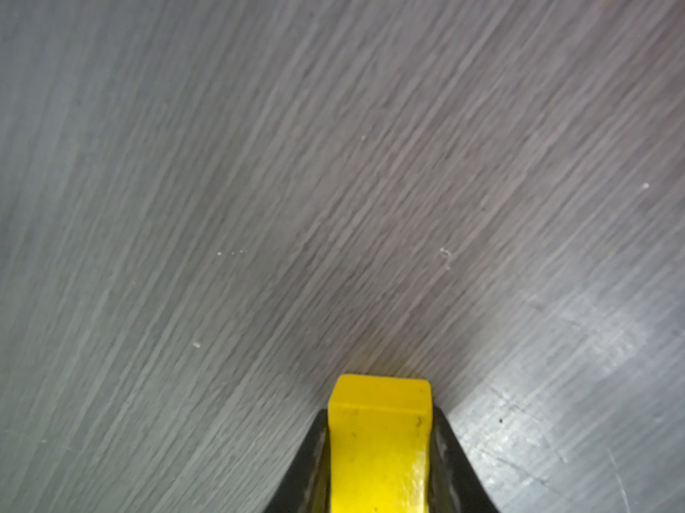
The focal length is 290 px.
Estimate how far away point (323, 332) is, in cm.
9.8
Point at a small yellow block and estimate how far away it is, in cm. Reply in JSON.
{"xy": [378, 408], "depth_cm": 8.1}
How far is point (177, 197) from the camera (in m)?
0.098
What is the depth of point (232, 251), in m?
0.098
